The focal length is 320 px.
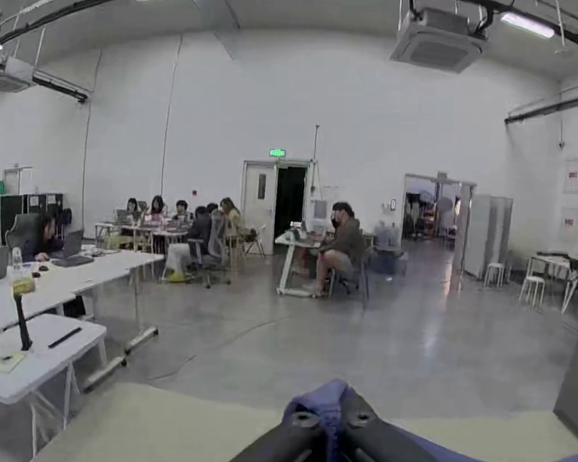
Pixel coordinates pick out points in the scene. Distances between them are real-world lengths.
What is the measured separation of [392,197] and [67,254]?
6067mm

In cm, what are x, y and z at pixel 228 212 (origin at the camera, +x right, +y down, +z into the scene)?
(-103.6, -32.5, 539.3)

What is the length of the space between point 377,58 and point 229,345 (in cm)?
660.9

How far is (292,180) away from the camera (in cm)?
685.0

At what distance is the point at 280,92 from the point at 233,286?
439.6 centimetres

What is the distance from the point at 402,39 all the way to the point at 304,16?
3750mm

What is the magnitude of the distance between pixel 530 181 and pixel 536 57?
3.07 meters

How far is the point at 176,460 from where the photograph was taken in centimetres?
80.7

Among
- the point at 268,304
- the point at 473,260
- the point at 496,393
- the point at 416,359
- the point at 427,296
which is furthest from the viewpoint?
the point at 473,260

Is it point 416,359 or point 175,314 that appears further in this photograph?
point 175,314

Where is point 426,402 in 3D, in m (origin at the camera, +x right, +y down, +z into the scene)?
(0.950, 1.215, 1.893)

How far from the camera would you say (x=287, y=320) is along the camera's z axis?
3.42m

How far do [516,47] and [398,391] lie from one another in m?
7.37

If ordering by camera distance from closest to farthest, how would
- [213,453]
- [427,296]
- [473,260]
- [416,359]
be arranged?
[213,453], [416,359], [427,296], [473,260]

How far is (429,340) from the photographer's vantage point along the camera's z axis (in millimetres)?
2980

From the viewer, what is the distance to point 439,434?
94.2 centimetres

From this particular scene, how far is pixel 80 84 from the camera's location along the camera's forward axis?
6969 mm

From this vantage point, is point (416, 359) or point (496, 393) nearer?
point (496, 393)

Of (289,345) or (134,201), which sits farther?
(134,201)

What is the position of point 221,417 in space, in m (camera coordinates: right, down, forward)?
(-0.274, 0.696, 1.059)

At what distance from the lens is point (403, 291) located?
16.084 feet

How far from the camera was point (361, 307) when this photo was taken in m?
4.01

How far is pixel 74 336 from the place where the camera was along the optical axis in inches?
42.41
